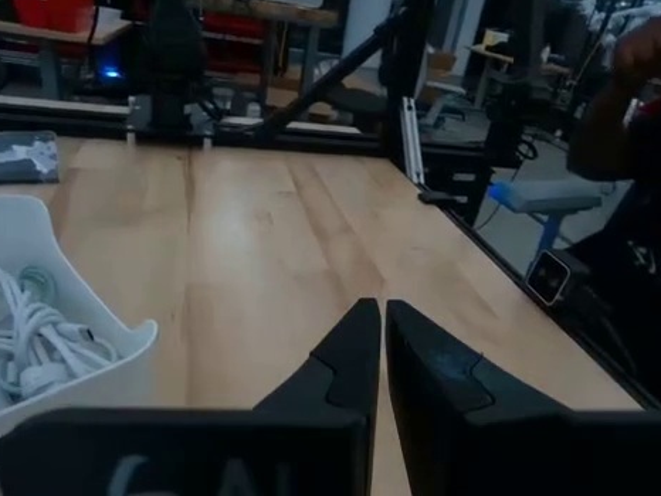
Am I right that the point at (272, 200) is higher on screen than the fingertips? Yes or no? Yes
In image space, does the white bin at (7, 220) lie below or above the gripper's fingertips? Above
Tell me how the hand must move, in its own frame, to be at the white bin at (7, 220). 0.232 meters left; 0.031 meters down; 0.188 meters forward
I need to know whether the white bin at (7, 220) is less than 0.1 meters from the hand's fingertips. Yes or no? No
